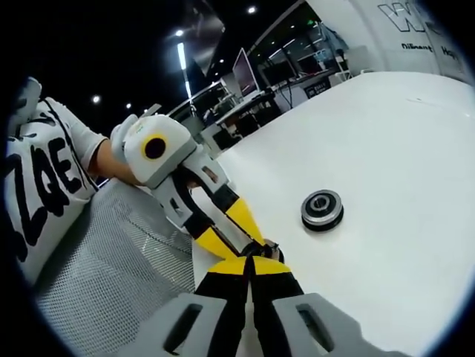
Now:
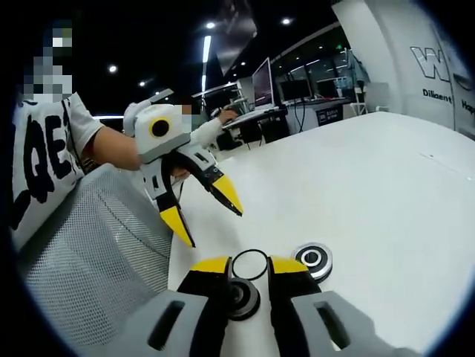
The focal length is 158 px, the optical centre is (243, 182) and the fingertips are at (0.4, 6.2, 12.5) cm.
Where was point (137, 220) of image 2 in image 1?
[154, 223]
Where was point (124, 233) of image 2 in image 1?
[144, 236]
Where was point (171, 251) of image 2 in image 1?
[193, 249]
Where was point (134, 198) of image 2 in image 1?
[148, 204]
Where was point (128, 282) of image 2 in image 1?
[154, 281]
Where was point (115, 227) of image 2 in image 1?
[134, 233]
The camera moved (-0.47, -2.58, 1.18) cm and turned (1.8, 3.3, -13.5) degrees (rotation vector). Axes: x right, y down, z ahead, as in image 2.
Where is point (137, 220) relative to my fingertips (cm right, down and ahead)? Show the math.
In image 1: (154, 223)
Lens distortion: too large to triangulate
Depth ≈ 22.0 cm
Right of the camera ≈ -18.1 cm
Down from the camera ≈ 6.4 cm
Offset = (right, down, depth) - fingertips = (-18.1, 6.4, 22.0) - (0.4, 6.2, 12.5) = (-18.5, 0.2, 9.5) cm
Would closing now pinch that exact spot? no
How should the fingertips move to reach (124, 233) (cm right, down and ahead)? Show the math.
In image 1: (144, 236)
Lens distortion: too large to triangulate
Depth ≈ 18.0 cm
Right of the camera ≈ -18.1 cm
Down from the camera ≈ 7.7 cm
Offset = (right, down, depth) - fingertips = (-18.1, 7.7, 18.0) - (0.4, 6.2, 12.5) = (-18.5, 1.5, 5.5) cm
Would closing now pinch that exact spot? no
